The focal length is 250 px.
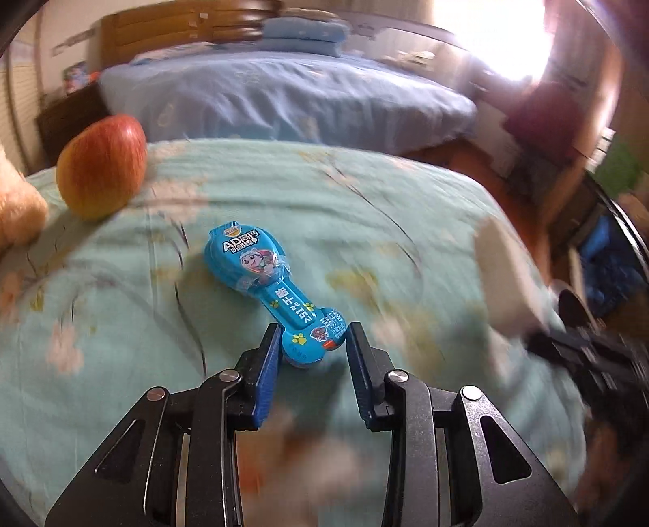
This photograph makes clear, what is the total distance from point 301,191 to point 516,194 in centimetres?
225.9

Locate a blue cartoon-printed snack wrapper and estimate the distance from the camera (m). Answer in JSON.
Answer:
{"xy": [268, 284], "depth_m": 0.125}

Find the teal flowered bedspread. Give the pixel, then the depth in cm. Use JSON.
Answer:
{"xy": [365, 210], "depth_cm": 19.7}

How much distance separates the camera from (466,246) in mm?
191

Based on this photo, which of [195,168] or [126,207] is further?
[195,168]

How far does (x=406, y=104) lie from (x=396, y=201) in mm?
541

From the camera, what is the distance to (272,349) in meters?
0.095

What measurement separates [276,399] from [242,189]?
158mm

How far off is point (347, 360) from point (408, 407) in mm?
51

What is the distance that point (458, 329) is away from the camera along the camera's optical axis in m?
0.141

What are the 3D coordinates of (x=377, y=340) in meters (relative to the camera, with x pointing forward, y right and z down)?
(0.131, 0.036, 0.041)

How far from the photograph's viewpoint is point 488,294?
0.120 m

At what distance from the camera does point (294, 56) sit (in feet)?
2.966

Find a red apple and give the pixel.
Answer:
(100, 174)

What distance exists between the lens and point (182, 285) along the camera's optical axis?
134 mm

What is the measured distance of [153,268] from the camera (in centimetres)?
13.7

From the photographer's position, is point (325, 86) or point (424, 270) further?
point (325, 86)

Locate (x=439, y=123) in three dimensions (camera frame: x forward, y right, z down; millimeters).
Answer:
(775, 497, -561)

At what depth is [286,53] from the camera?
97.1cm
